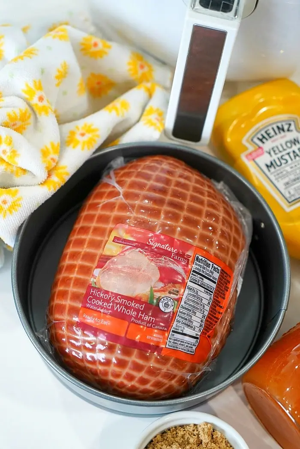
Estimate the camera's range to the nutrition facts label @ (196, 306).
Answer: Around 44.4 cm
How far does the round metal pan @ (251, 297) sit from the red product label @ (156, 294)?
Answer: Around 12.1 cm
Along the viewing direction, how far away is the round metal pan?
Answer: Around 52.9 cm
